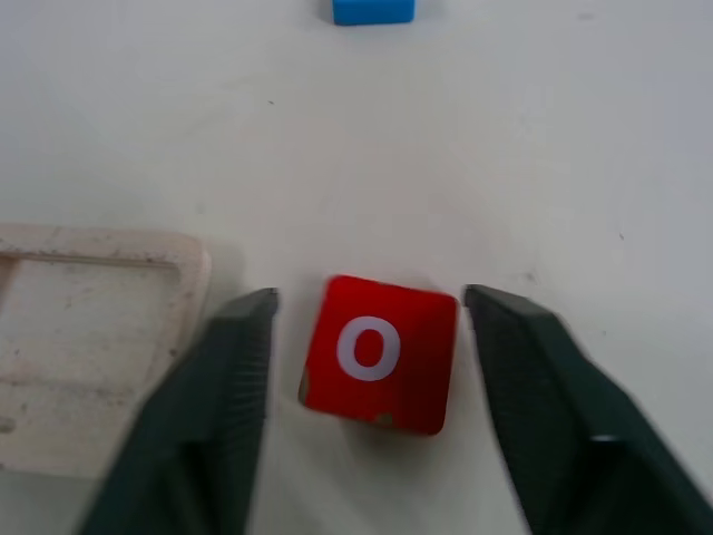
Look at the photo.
<question>Measure the straight-line distance from the point at (x=410, y=290) to the point at (x=373, y=297). (in centimeters)</question>
<answer>0.9</answer>
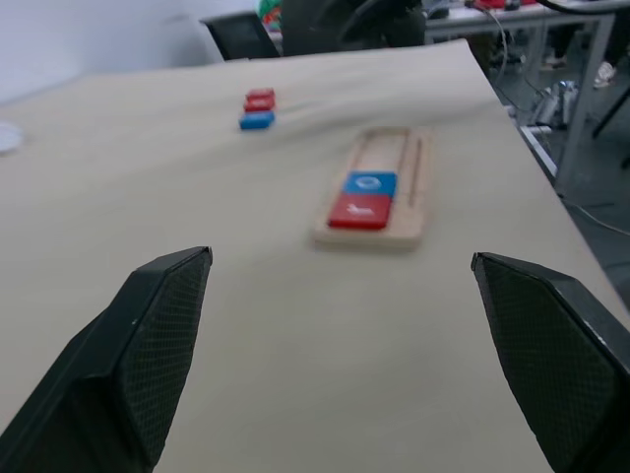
<question>Measure the straight-line distance from the point at (x=290, y=113) to the point at (x=597, y=373). (in centimeters)</question>
<answer>39.7</answer>
